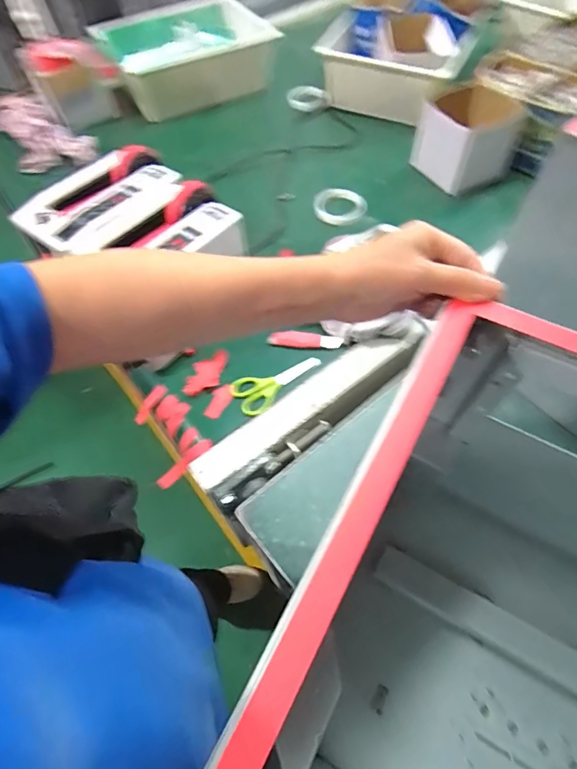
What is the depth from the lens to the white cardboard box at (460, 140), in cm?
81.3
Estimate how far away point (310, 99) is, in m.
1.005
